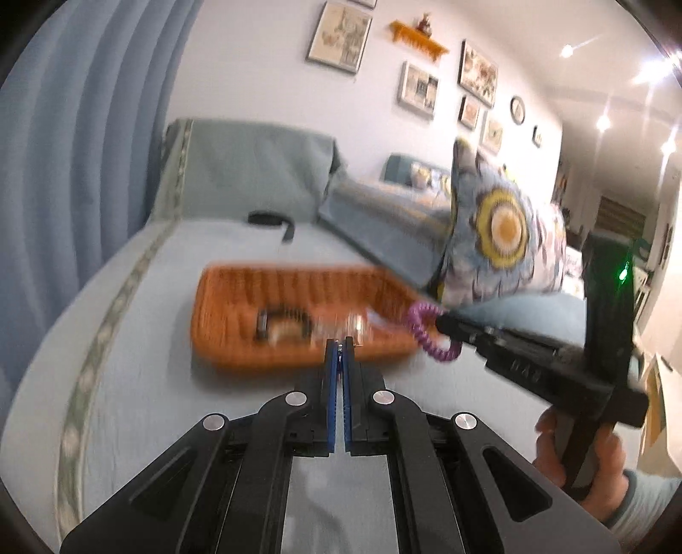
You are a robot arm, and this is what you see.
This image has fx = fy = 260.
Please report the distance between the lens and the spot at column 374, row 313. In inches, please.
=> 16.5 in.
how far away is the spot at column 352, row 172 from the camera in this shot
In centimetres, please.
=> 139.4 cm.
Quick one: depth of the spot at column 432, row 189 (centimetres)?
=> 128.8 cm.
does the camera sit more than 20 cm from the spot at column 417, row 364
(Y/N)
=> Y.
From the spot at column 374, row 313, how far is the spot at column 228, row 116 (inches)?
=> 46.5 in.
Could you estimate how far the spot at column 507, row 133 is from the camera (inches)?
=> 67.7 in.
